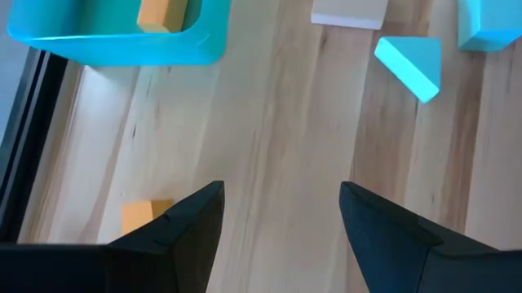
**After turning the image a quarter turn counterclockwise, would the teal block at 409,54 sit above or below the orange block at 140,212?**
above

**To line the teal block at 409,54 up horizontally with the orange block at 140,212 in the image, which way should it slide, right or left?**
left

**Suppose the image is mirrored top-to-bottom; is the orange block at 140,212 then positioned lower in it than the orange-tan block at 161,12?**
no

**In a 1x2 grid whose cells are indexed by decreasing x, which cell contains the orange-tan block at 161,12, column 1 or column 0?**
column 1

